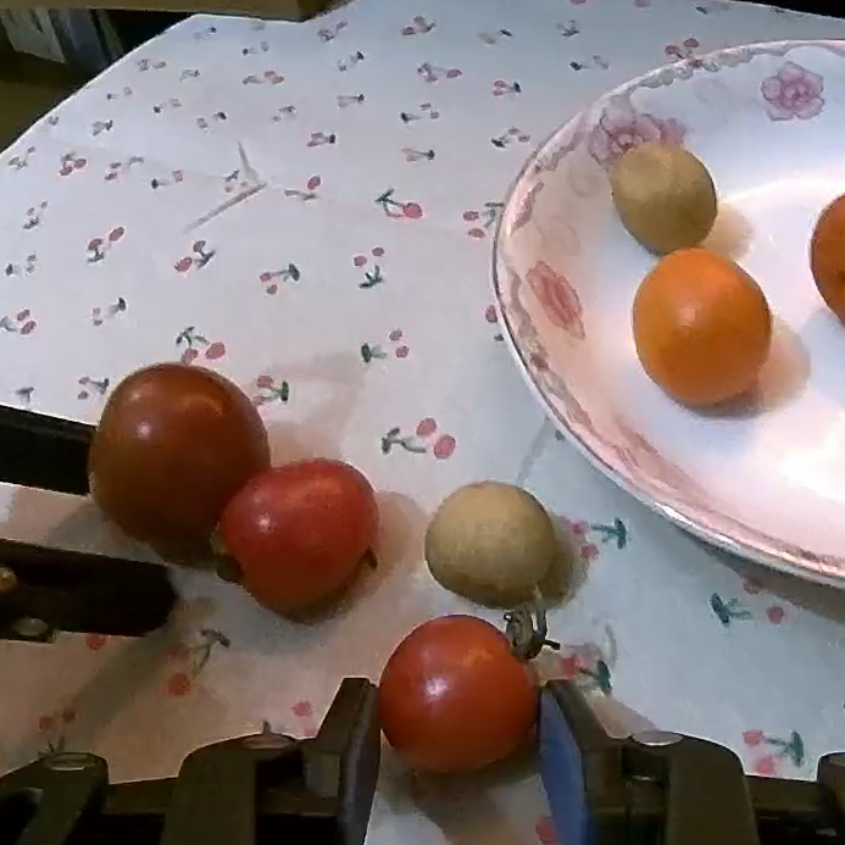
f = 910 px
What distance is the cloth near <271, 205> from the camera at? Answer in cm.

I'd estimate 27.9cm.

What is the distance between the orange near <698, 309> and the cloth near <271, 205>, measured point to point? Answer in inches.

Somewhere around 6.3in.

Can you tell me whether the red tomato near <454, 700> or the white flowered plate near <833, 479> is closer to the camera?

The red tomato sits closer.

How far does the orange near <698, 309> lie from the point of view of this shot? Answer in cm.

It's 17.8cm away.

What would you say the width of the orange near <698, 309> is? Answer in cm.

Probably around 3.0cm.

